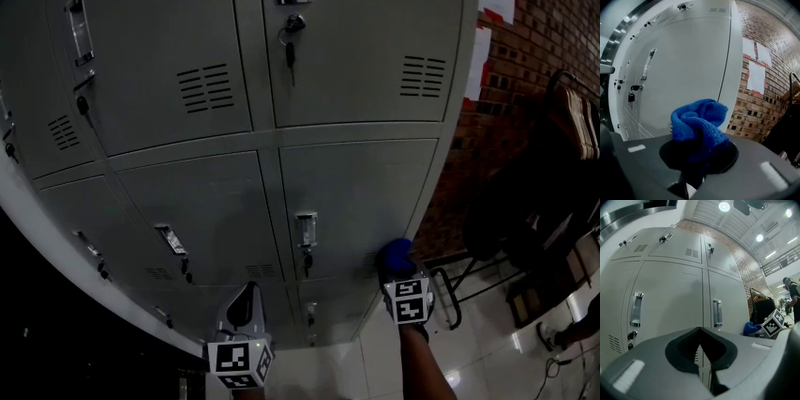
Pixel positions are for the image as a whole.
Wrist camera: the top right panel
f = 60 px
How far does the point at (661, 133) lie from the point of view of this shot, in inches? 5.0 inches, roughly.
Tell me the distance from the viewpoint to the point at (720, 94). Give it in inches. Roughly 3.6 inches from the viewpoint.
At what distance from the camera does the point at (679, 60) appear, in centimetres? It's roughly 10.8 centimetres from the lens.
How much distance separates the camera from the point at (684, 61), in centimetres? That's 10.5 centimetres.
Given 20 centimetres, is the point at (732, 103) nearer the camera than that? Yes.
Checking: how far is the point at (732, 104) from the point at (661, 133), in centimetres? Estimated: 17.8 centimetres.
